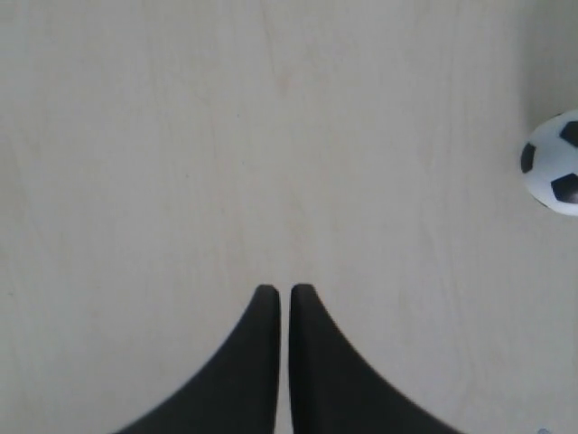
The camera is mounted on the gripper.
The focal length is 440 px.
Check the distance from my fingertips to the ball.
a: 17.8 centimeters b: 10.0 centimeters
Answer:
b
